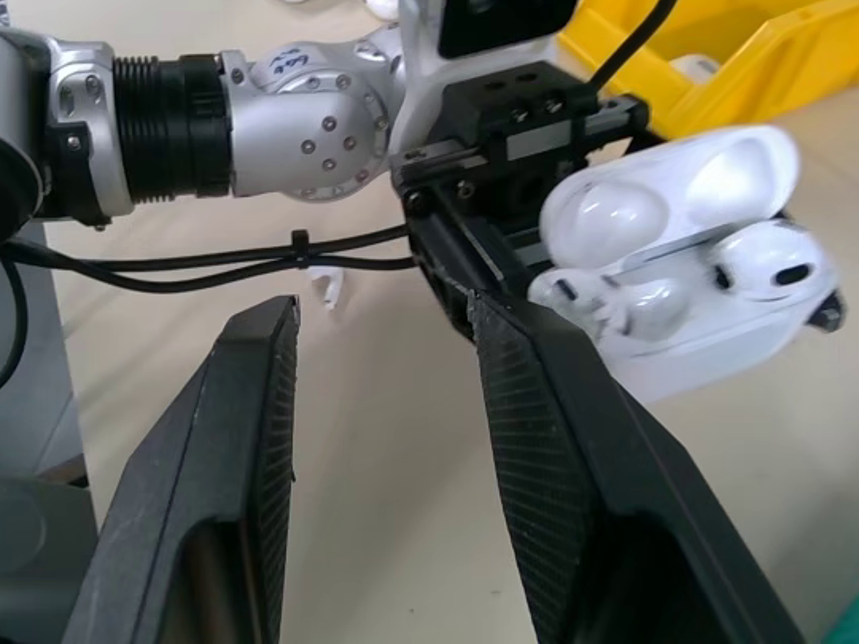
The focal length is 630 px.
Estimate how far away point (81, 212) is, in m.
0.23
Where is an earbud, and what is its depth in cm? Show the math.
Position in the image: (770, 261)
Endpoints: (763, 221), (773, 300)
Size in the image = sqrt((773 - 763)**2 + (300 - 221)**2) = 80 px
Actual size ~ 1.4 cm
Depth = focal length * actual size / size in the image = 630 * 1.4 / 80 = 11.0 cm
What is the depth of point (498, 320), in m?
0.09
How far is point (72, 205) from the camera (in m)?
0.22
